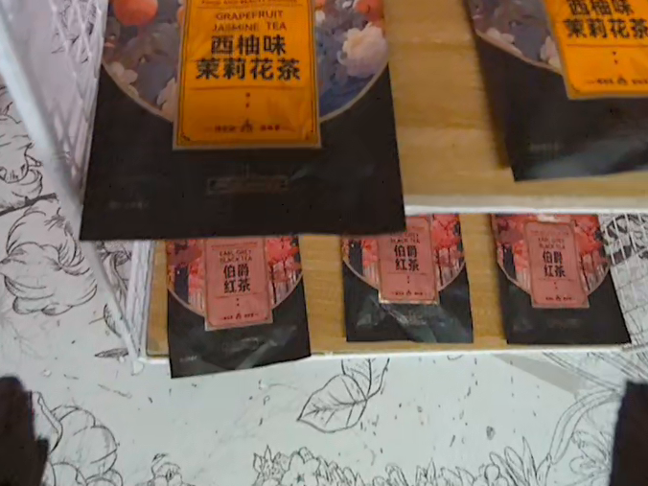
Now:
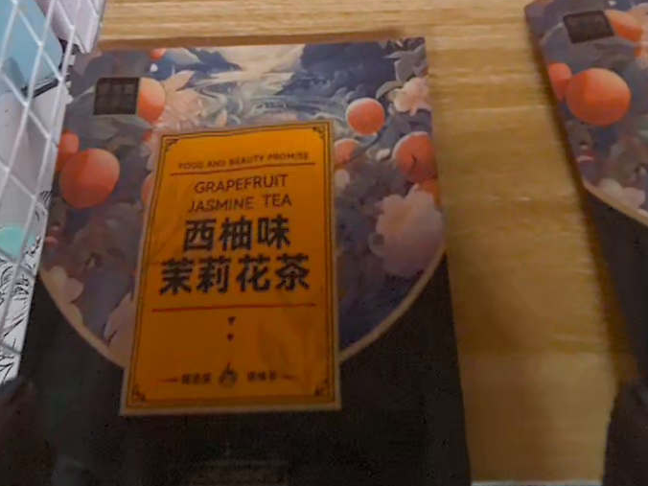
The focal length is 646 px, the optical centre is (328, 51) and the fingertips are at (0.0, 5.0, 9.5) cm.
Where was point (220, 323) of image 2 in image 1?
[240, 97]
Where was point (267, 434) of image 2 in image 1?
[273, 161]
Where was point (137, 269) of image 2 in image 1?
[178, 64]
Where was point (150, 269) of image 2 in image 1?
[188, 64]
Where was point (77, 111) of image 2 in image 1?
out of view
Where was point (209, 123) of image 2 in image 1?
out of view
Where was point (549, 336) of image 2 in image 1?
[450, 119]
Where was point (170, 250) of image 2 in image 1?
[201, 53]
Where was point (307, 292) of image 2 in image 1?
[298, 81]
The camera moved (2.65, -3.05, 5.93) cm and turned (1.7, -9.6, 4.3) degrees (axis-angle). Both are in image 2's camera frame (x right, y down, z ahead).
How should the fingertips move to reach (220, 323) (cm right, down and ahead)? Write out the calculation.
In image 1: (240, 97)
Lens distortion: small
Without the rotation = (240, 97) rotated by (-1.7, 9.6, -4.3) degrees = (353, 118)
Parallax in y = 118 − 323 = -205 px
Pixels from centre = 118 − 51 = 67 px
Depth = (focal length × move down − pixels from centre × move ahead) ÷ parallax = (646 × (-3.05) − 67 × 5.93) ÷ (-205) = (-1970.3 − 397.31) ÷ (-205) = -2367.61 ÷ (-205) = 11.5 cm
Right of the camera ≈ -1.9 cm
Down from the camera ≈ 4.6 cm
From the fingertips = (right, down, depth) − fingertips = (-1.9, 4.6, 11.5) − (0.0, 5.0, 9.5) = (-1.9, -0.4, 2.0) cm
Between the fingers? no
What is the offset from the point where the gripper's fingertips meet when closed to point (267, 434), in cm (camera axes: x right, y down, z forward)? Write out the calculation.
In image 1: (273, 161)
Lens distortion: small
Without the rotation = (273, 161) rotated by (-1.7, 9.6, -4.3) degrees = (391, 181)
Parallax in y = 181 − 434 = -253 px
Pixels from centre = 181 − 51 = 130 px
Depth = (focal length × move down − pixels from centre × move ahead) ÷ parallax = (646 × (-3.05) − 130 × 5.93) ÷ (-253) = (-1970.3 − 770.9) ÷ (-253) = -2741.2 ÷ (-253) = 10.8 cm
Right of the camera ≈ -1.0 cm
Down from the camera ≈ 6.0 cm
From the fingertips = (right, down, depth) − fingertips = (-1.0, 6.0, 10.8) − (0.0, 5.0, 9.5) = (-1.0, 1.0, 1.3) cm
Between the fingers? maybe
